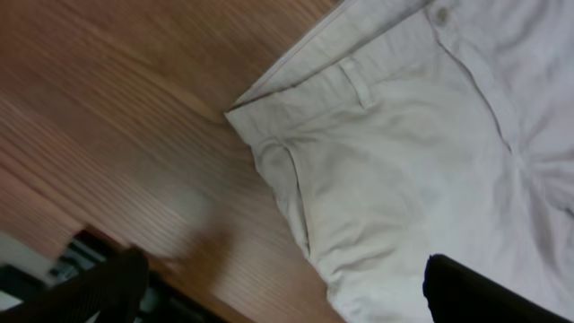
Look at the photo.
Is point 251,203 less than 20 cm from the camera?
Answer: no
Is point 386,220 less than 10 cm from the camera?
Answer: no
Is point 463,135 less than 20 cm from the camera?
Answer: no
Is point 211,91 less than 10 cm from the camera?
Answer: no
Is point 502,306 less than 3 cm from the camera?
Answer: no
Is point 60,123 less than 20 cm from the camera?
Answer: no
